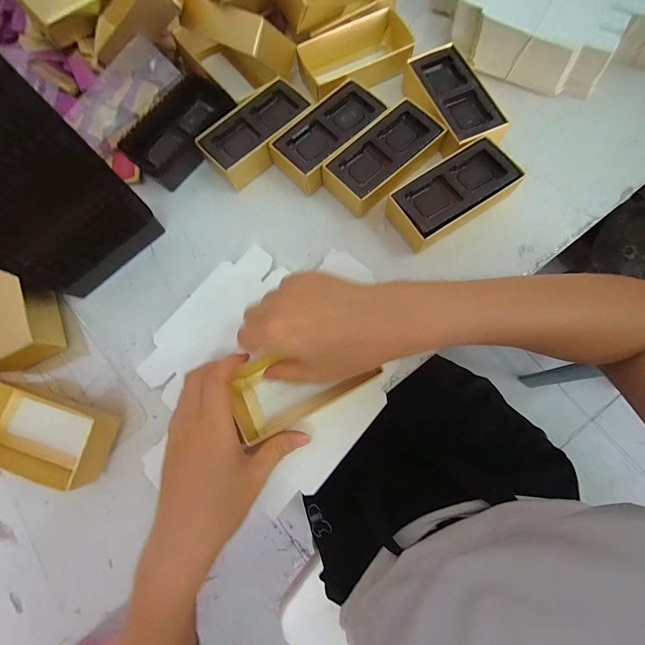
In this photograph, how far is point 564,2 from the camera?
308mm

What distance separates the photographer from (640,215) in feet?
1.58

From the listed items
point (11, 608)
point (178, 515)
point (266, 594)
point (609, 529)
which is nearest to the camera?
point (178, 515)

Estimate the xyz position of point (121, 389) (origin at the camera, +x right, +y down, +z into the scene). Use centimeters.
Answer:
(-18.4, 6.1, 28.3)

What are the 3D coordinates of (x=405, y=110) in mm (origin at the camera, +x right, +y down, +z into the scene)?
(82, -210, 307)

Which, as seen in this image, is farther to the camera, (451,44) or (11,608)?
(451,44)

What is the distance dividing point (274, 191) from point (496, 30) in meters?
0.27

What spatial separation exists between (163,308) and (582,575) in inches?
14.94

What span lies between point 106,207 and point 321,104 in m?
0.23

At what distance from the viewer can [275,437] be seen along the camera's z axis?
0.777 feet

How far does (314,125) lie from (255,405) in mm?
277

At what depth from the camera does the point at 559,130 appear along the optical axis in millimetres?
322

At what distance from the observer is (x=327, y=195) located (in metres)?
0.32

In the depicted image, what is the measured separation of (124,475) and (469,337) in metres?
0.31

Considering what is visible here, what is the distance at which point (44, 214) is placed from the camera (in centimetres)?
22.8

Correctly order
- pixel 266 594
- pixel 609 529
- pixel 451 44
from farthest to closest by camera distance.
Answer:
pixel 266 594
pixel 451 44
pixel 609 529

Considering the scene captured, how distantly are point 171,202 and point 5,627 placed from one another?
390 millimetres

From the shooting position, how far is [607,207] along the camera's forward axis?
11.87 inches

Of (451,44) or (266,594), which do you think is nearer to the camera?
(451,44)

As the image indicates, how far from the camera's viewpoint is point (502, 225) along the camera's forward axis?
0.996 ft

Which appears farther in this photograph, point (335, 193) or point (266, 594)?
point (266, 594)

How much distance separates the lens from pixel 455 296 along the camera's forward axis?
205mm

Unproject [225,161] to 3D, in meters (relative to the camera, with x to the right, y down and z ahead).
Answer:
(-0.100, -0.165, 0.317)
